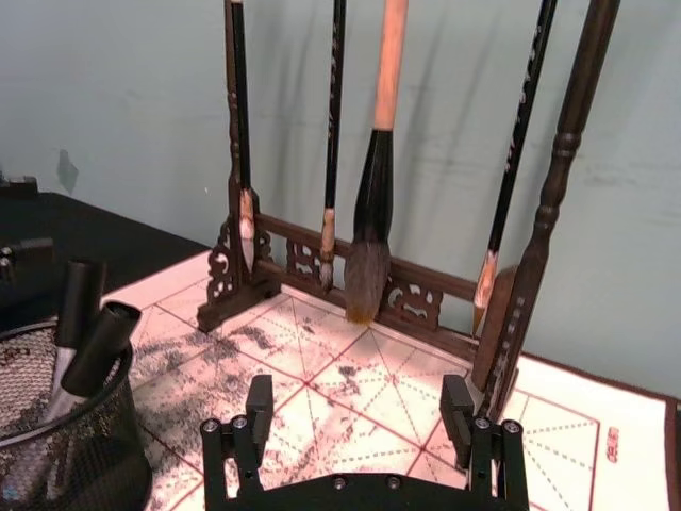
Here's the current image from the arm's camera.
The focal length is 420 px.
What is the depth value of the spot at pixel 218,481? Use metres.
0.126 metres

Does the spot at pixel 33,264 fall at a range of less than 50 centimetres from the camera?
yep

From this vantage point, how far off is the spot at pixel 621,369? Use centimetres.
34.5 centimetres

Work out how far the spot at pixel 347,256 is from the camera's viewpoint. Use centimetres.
29.5 centimetres

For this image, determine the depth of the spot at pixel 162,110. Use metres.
0.541 metres

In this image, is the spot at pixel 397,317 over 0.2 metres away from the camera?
yep

